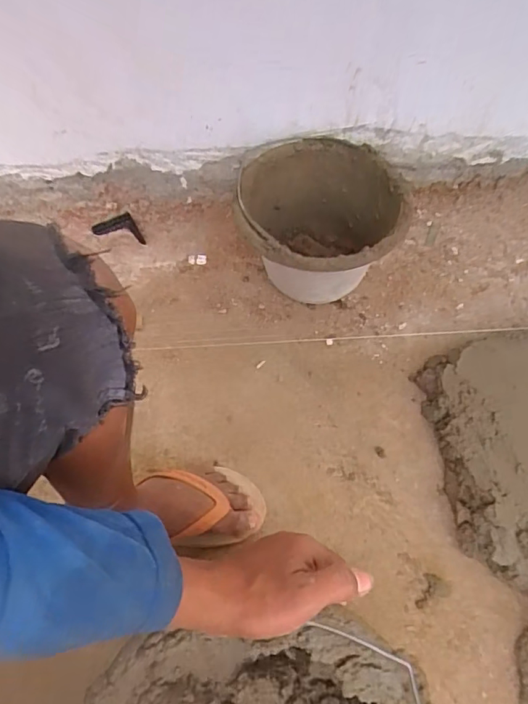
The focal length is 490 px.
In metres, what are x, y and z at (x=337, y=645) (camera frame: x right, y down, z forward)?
(0.054, 0.217, 0.359)

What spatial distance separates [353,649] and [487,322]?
59.5cm

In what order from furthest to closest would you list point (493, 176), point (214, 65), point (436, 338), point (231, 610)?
point (493, 176)
point (436, 338)
point (214, 65)
point (231, 610)

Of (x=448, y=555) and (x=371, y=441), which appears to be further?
(x=371, y=441)

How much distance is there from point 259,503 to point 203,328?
0.961 ft

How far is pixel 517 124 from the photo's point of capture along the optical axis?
35.84 inches

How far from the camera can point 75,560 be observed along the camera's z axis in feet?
0.907

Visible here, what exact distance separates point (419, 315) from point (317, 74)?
400mm

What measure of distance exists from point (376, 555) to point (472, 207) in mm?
682

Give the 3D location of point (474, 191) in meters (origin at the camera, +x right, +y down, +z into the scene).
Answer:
(0.417, -0.318, 0.962)

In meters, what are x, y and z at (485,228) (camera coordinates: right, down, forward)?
(0.415, -0.232, 0.911)

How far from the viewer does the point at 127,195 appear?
0.983m

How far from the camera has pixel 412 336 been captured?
755mm

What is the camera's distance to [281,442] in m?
0.695

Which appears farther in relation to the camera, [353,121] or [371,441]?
[353,121]

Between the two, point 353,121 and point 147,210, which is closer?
point 353,121

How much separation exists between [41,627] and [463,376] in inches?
23.91

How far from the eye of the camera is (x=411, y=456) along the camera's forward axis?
2.242 feet

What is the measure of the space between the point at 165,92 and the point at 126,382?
0.680 meters

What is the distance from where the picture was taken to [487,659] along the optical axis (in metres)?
0.555

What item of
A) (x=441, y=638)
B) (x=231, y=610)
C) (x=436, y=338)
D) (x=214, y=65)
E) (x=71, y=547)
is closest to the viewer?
(x=71, y=547)

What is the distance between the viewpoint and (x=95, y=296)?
0.840 ft

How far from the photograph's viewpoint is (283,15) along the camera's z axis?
0.493 m
